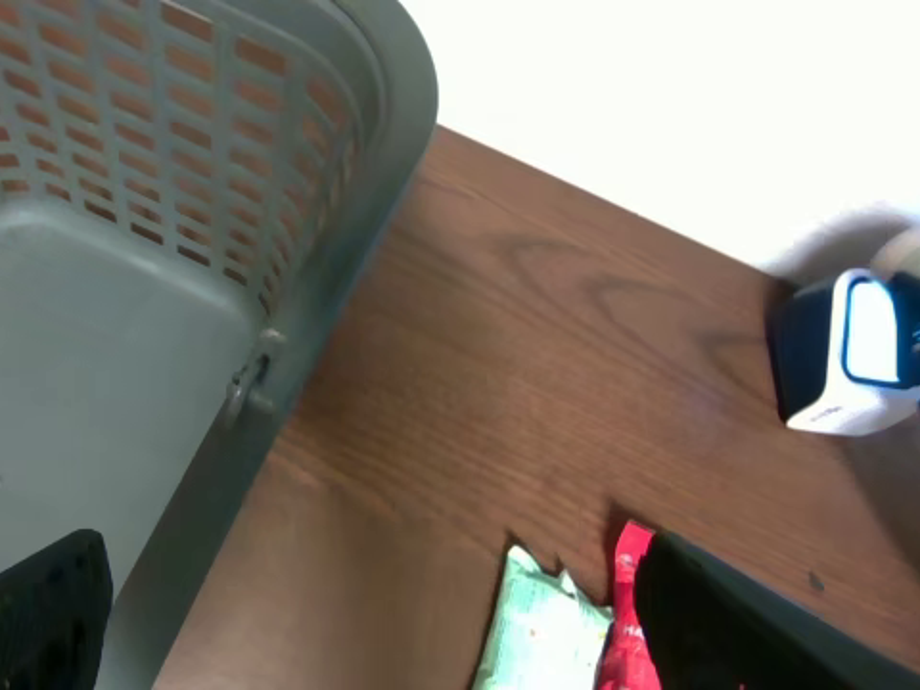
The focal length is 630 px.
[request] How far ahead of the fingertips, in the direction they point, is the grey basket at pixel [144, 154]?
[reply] 30.7 cm
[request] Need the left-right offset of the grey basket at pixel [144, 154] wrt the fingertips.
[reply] 13.1 cm to the left
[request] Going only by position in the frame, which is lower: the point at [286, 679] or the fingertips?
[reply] the point at [286, 679]
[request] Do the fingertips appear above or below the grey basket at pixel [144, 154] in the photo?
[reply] below
